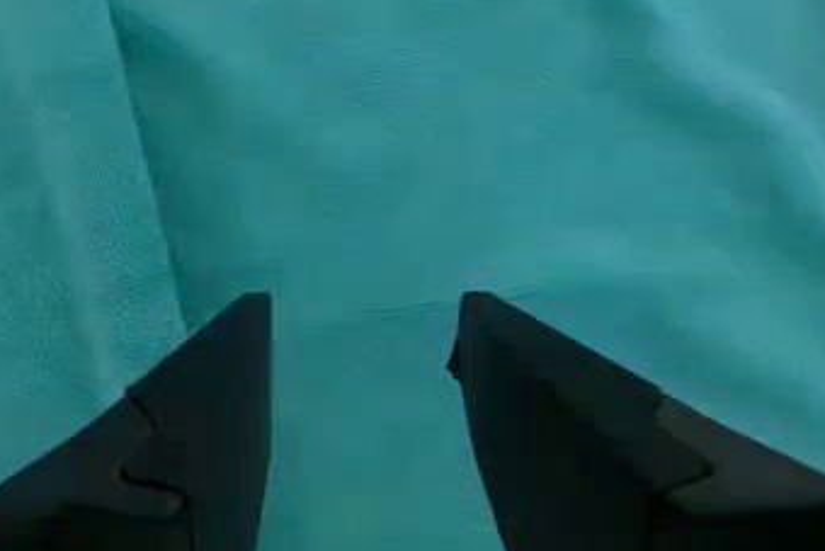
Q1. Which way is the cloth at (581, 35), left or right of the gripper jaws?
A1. Right.

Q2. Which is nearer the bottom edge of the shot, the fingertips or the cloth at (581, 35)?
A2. The fingertips.

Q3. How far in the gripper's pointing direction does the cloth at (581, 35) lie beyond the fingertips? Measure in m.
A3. 0.070m.

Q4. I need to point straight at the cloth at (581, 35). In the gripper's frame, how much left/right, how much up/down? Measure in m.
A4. 0.048m right and 0.030m up.

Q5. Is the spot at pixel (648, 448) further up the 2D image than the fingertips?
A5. No.

